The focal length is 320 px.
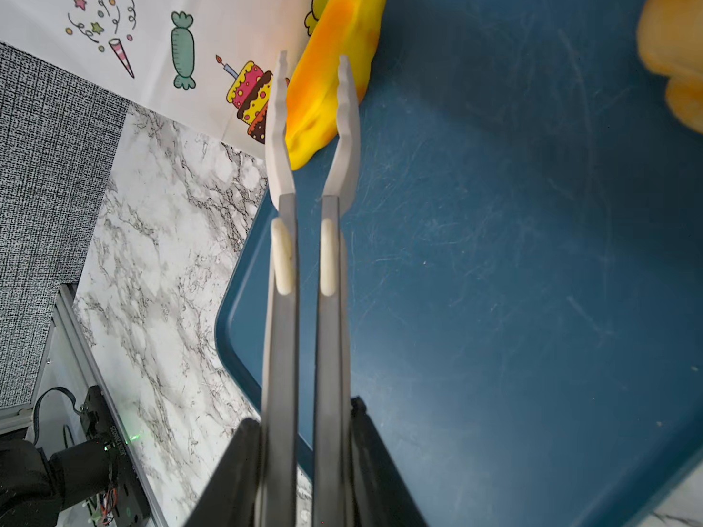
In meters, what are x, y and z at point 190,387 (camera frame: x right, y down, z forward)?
(-0.178, 0.127, 0.328)

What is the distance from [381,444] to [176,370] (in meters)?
0.341

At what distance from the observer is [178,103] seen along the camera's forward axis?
0.633ft

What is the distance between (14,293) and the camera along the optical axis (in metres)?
0.476

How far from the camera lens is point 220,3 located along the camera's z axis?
17.7cm

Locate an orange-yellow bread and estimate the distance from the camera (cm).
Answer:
[326,78], 19.7 cm

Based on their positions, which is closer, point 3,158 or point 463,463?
point 463,463

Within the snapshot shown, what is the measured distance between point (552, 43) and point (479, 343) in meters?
0.152

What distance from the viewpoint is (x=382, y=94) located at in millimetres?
225

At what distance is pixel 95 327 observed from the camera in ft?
1.477

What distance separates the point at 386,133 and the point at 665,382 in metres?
0.182

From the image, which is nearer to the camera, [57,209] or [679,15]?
[679,15]

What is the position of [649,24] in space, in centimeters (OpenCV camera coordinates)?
(11.8, -9.0, 14.8)

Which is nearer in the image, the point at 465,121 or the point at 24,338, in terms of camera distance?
the point at 465,121

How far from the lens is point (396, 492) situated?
0.070 m

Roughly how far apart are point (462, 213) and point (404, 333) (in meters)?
0.078

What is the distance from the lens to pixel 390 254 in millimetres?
220

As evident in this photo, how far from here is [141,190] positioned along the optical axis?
394mm
